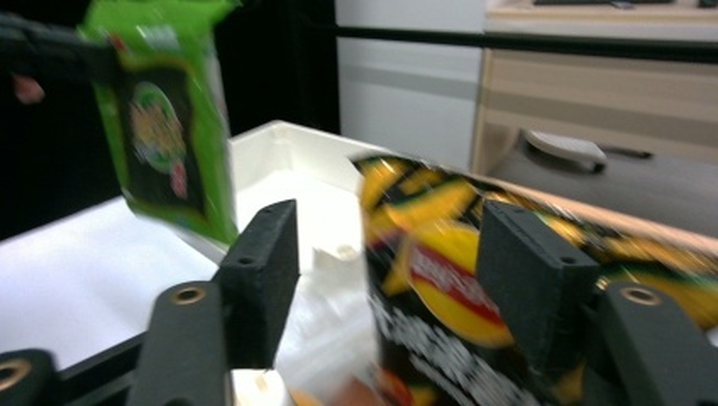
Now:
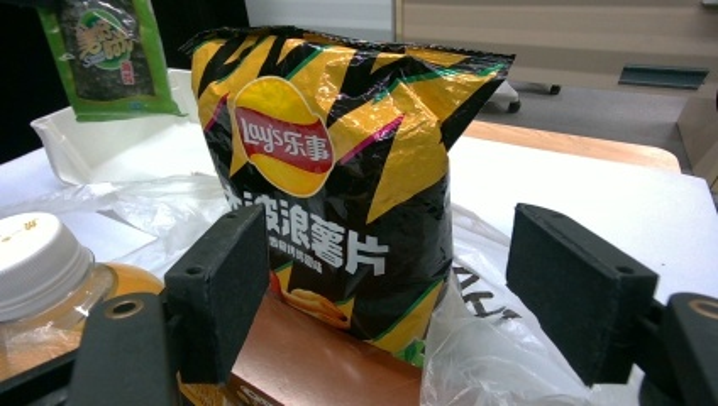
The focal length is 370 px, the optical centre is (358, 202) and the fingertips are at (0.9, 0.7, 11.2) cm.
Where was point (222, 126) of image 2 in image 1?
[390, 248]
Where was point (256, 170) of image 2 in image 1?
[419, 298]
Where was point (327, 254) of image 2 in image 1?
[491, 405]
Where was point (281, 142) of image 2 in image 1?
[460, 286]
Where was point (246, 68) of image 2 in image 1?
[434, 208]
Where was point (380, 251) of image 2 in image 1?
out of view
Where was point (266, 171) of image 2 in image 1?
[430, 302]
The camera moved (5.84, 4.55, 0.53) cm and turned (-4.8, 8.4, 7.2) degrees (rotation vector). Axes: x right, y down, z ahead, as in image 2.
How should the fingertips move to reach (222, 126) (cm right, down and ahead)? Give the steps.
Match in image 1: (390, 248)
Lens distortion: small
Corrected for the turn = (390, 248) rotated by (4.8, -8.4, -7.2) degrees = (339, 216)
Parallax in x = 339 − 222 = 117 px
Pixels from centre = 339 − 358 = -19 px
Depth = (focal length × move right − pixels from centre × move ahead) / parallax = (370 × 5.84 − (-19) × 0.53) / 117 = (2160.8 − (-10.07)) / 117 = 2170.87 / 117 = 18.6 cm
Right of the camera = (x − centre x) × depth / focal length = (222 − 358) × 18.6 / 370 = -6.8 cm
Down from the camera = (y − centre y) × depth / focal length = (126 − 202) × 18.6 / 370 = -3.8 cm
From the fingertips = (right, down, depth) − fingertips = (-6.8, -3.8, 18.6) − (0.9, 0.7, 11.2) = (-7.7, -4.5, 7.4) cm
Between the fingers? no
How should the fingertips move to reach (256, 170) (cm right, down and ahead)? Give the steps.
Match in image 1: (419, 298)
Lens distortion: small
Corrected for the turn = (419, 298) rotated by (4.8, -8.4, -7.2) degrees = (373, 260)
Parallax in x = 373 − 256 = 117 px
Pixels from centre = 373 − 358 = 15 px
Depth = (focal length × move right − pixels from centre × move ahead) / parallax = (370 × 5.84 − 15 × 0.53) / 117 = (2160.8 − 7.95) / 117 = 2152.85 / 117 = 18.4 cm
Right of the camera = (x − centre x) × depth / focal length = (256 − 358) × 18.4 / 370 = -5.1 cm
Down from the camera = (y − centre y) × depth / focal length = (170 − 202) × 18.4 / 370 = -1.6 cm
From the fingertips = (right, down, depth) − fingertips = (-5.1, -1.6, 18.4) − (0.9, 0.7, 11.2) = (-6.0, -2.3, 7.2) cm
Between the fingers? no
